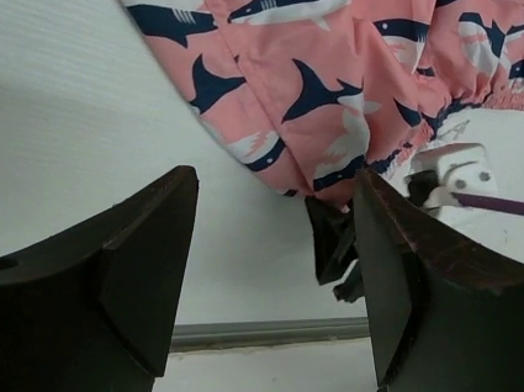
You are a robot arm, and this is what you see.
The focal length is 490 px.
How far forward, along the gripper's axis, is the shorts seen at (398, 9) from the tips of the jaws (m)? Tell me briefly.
About 0.228 m along the axis.

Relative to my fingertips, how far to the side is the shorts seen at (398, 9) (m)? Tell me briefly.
Estimate: 0.089 m to the right.

